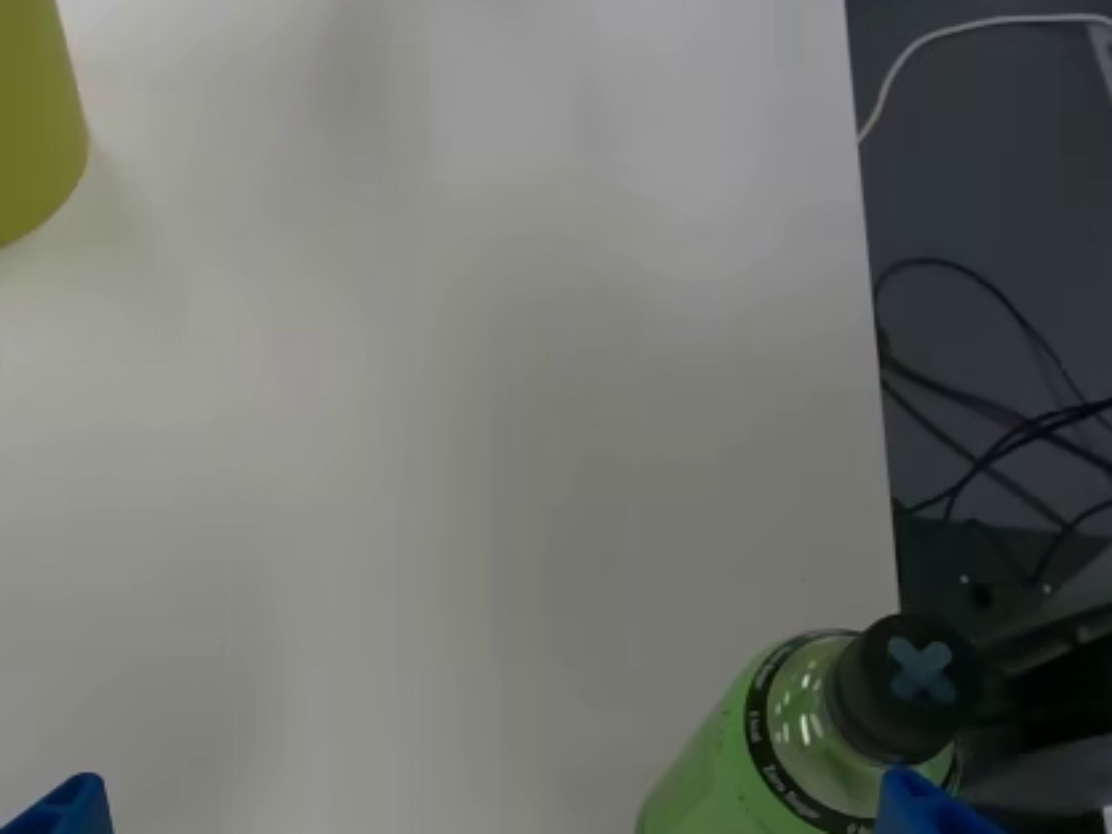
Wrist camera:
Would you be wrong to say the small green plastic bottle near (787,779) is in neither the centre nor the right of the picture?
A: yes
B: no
A
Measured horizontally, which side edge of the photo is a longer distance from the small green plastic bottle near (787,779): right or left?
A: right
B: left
B
